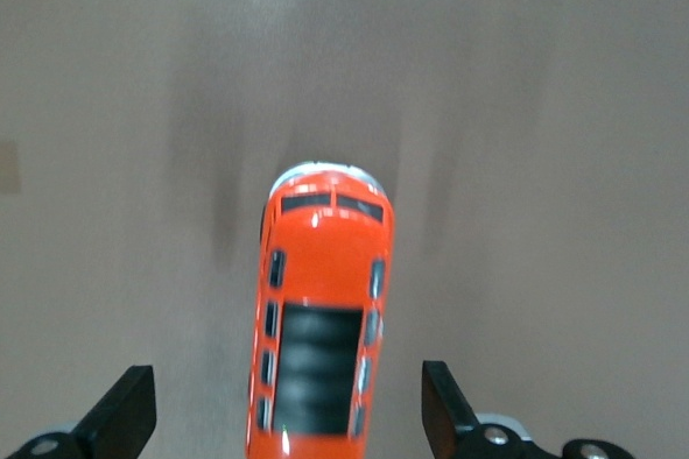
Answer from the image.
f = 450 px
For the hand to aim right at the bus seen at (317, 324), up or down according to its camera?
Up.
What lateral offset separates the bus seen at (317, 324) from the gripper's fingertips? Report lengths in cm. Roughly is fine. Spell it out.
One centimetre right.
